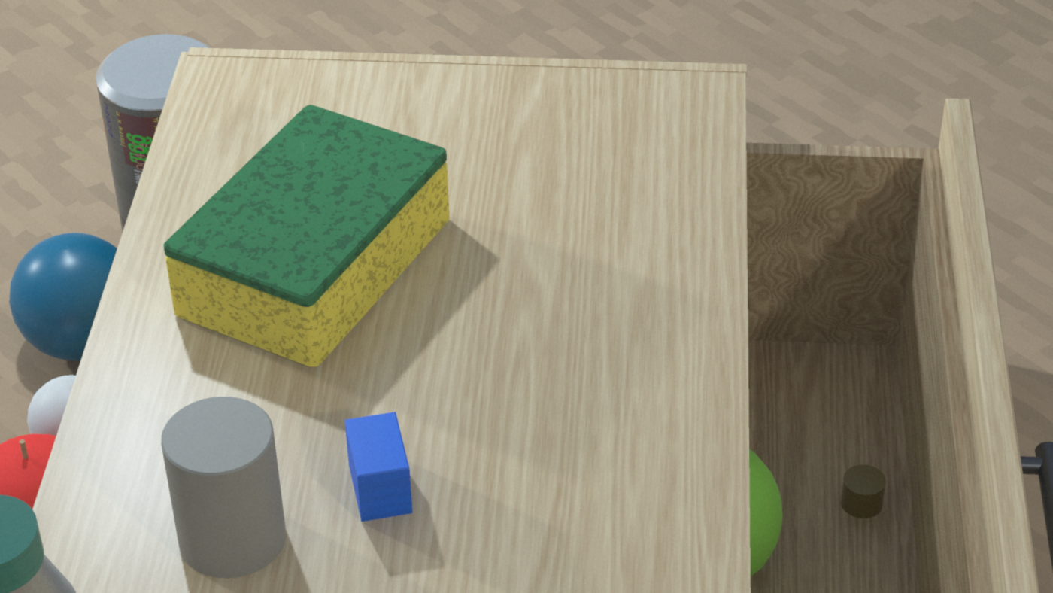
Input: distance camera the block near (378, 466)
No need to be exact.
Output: ~82 cm
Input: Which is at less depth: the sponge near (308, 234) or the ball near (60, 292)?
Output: The sponge
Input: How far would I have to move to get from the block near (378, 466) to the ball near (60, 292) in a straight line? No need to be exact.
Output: ~35 cm
